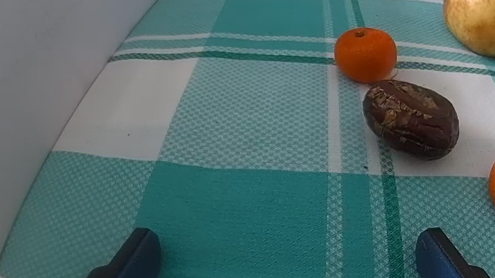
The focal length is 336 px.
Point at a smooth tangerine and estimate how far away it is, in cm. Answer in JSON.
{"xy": [364, 54], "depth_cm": 16.2}
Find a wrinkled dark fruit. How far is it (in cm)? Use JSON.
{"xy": [411, 120], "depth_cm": 12.6}
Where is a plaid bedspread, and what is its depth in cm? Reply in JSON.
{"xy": [235, 215], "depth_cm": 12.4}
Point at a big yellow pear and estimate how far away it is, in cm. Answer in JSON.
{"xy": [486, 11], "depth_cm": 16.8}
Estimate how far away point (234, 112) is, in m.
0.161
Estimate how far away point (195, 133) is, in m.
0.152
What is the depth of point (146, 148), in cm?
14.6
